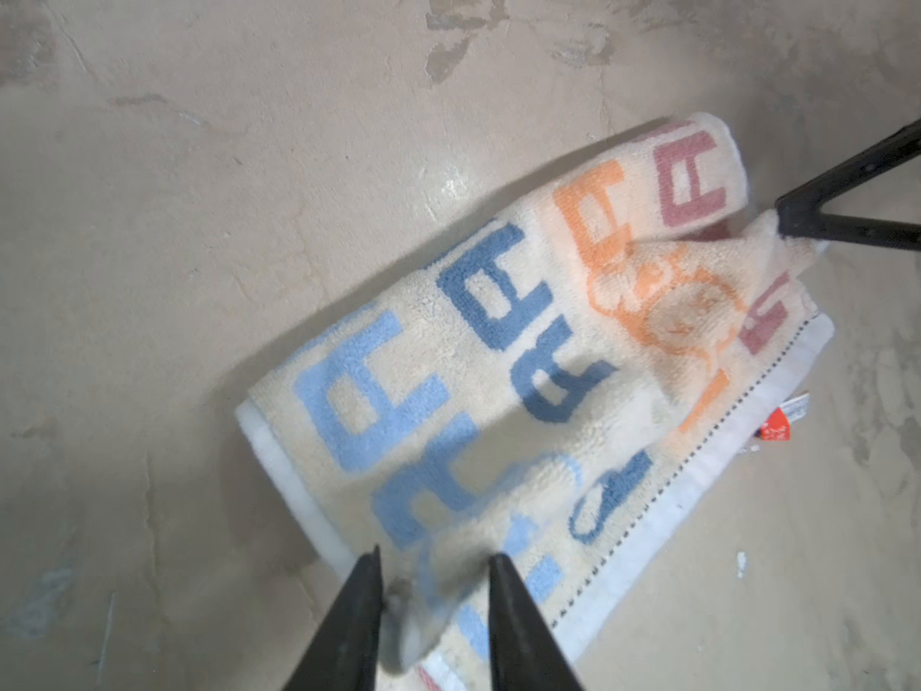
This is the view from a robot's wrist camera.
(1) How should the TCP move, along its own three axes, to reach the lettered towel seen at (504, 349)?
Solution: Right: 3cm / up: 2cm / forward: 7cm
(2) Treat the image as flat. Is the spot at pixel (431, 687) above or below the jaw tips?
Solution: Below
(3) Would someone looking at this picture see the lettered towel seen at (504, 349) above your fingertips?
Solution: Yes
